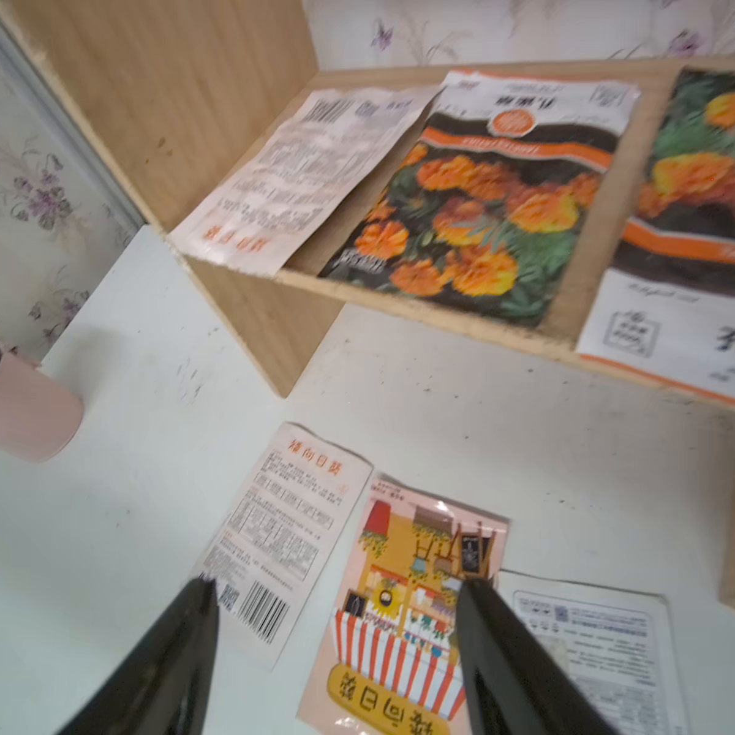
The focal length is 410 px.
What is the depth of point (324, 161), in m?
0.269
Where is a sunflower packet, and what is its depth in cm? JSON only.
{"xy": [466, 238], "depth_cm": 19.4}
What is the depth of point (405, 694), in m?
0.289
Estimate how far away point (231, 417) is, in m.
0.459
